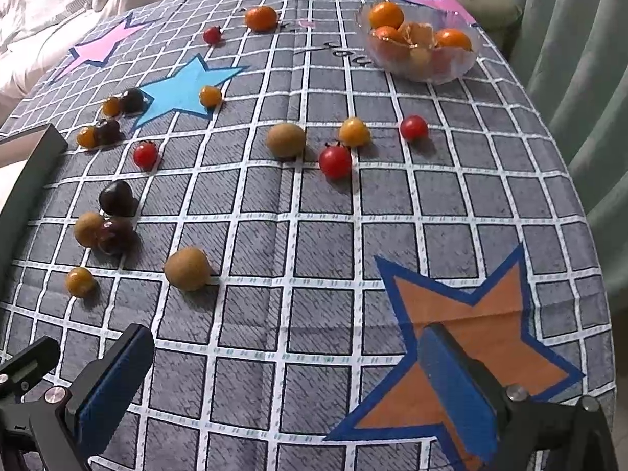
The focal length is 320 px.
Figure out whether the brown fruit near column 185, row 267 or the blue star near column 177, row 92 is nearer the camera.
The brown fruit.

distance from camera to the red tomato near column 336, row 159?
About 19.7 centimeters.

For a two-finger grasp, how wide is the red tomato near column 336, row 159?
About 2.1 centimeters.

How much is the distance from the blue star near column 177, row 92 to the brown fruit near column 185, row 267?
About 21.2 centimeters.

